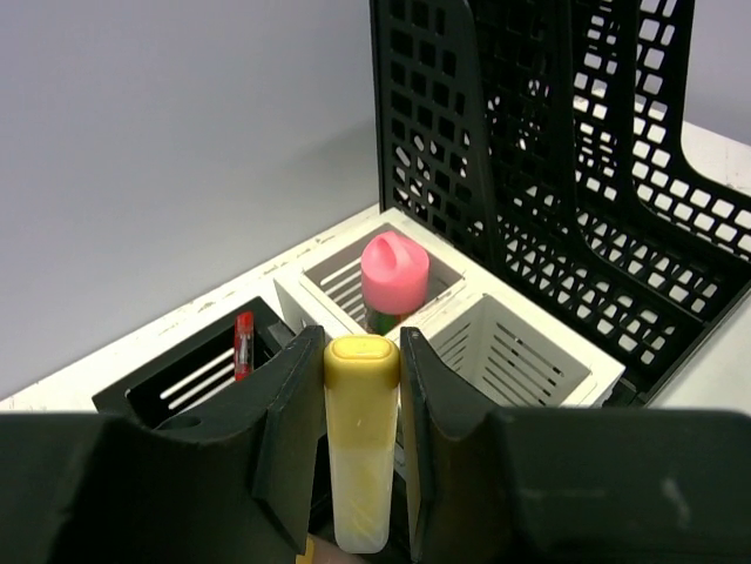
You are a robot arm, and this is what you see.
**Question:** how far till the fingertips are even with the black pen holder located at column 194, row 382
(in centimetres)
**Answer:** 4.7 cm.

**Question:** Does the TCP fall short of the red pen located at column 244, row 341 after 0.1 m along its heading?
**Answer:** Nope.

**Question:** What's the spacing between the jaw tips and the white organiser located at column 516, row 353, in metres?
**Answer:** 0.169 m.

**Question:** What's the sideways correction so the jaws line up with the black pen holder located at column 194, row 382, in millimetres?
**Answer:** Left 104 mm.

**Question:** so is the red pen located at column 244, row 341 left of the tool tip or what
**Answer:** Yep.

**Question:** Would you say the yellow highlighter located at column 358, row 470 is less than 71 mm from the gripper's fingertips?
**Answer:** Yep.

